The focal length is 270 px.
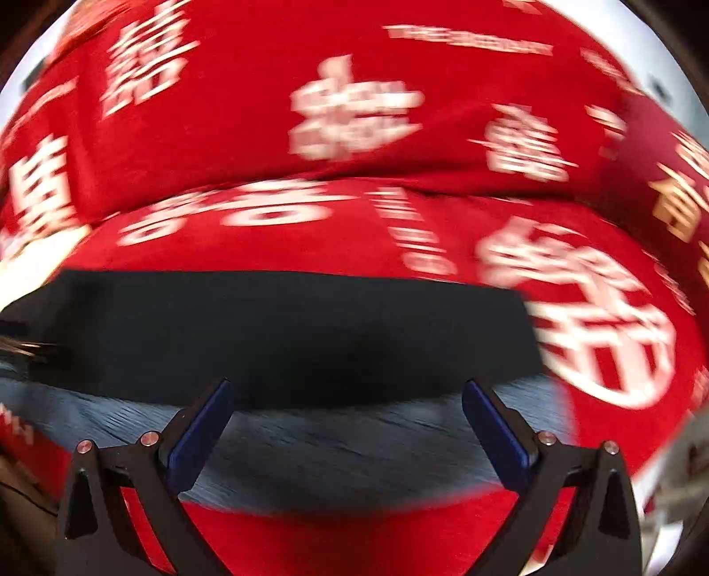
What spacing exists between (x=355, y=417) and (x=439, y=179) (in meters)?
0.39

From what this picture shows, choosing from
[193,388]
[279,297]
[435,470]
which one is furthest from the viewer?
[279,297]

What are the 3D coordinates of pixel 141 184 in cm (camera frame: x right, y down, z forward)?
(-39.4, -22.6, 37.6)

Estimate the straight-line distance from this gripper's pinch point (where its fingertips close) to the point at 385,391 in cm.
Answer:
2.7

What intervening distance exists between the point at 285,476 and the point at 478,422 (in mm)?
96

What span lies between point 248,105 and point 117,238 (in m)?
0.30

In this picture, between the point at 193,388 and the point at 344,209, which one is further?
the point at 344,209

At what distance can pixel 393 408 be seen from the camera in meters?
0.14

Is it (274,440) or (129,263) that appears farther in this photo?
(129,263)

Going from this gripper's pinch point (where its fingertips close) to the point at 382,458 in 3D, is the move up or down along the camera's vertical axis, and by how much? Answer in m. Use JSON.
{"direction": "down", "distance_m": 0.042}

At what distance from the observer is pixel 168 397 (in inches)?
5.34

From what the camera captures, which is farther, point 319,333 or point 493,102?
point 493,102

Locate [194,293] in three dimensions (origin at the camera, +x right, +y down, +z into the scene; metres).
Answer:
(-0.116, -0.007, 0.186)

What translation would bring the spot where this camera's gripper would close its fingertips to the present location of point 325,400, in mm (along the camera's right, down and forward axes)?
(-13, 16, 11)

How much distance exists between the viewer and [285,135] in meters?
0.36

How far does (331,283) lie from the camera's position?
0.19m

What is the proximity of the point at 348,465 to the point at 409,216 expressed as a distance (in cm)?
29.8

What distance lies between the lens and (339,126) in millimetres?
354

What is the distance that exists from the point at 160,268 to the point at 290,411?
0.756 ft

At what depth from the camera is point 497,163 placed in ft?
1.17

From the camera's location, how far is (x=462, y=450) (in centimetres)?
12.3

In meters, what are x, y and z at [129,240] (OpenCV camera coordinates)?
(-0.325, -0.092, 0.306)

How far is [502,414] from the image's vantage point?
7.9 cm

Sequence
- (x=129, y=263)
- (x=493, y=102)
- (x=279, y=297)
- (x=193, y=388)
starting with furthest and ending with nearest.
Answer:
(x=493, y=102) → (x=129, y=263) → (x=279, y=297) → (x=193, y=388)

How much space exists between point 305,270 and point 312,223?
8.6cm

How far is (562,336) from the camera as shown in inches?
7.72

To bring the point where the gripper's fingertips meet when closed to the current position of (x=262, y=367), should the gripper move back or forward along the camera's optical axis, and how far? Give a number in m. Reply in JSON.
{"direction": "forward", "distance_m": 0.022}
